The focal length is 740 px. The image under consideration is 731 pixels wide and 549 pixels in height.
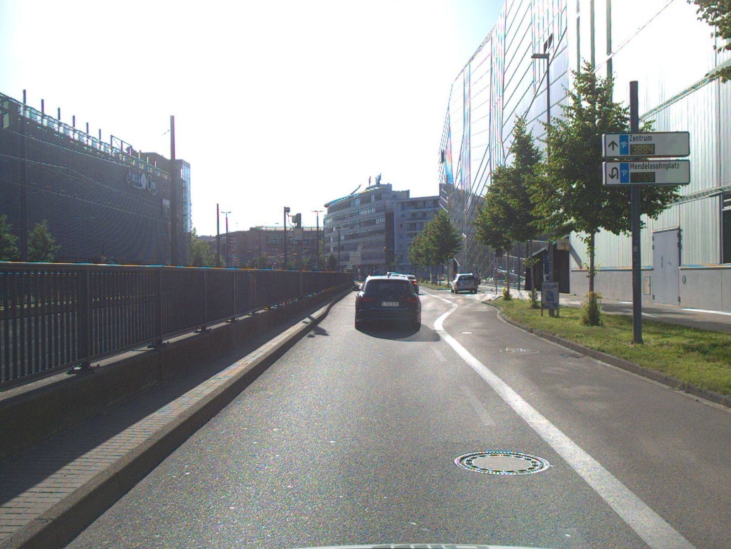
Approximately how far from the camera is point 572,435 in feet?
22.8

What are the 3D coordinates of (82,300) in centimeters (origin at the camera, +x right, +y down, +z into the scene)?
(-277, 24, 734)

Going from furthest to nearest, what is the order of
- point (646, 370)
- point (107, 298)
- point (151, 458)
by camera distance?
1. point (646, 370)
2. point (107, 298)
3. point (151, 458)

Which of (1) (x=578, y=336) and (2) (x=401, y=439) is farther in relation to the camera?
(1) (x=578, y=336)

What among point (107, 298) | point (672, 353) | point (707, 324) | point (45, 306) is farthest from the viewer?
point (707, 324)

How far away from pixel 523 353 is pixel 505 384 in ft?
14.2

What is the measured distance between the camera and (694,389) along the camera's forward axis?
9.84 m

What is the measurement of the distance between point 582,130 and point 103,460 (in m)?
16.7

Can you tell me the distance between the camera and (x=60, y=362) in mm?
6720

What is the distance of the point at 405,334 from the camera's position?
18628 mm

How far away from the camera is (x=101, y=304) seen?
7.70 m

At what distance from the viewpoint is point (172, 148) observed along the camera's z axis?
41263 millimetres

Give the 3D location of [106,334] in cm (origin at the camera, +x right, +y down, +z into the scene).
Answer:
(-270, 60, 780)

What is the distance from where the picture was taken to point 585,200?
63.1 feet

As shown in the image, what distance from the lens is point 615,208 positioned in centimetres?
1999

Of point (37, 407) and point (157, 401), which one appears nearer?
point (37, 407)

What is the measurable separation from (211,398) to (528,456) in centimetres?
368

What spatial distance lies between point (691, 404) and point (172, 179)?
36.2 meters

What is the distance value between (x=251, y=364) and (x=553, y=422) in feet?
16.5

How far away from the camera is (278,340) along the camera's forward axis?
49.6 feet

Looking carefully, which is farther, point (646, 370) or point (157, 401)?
point (646, 370)

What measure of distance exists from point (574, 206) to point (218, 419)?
14230 millimetres

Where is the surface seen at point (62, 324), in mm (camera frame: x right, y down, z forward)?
(-2704, 421, 6690)
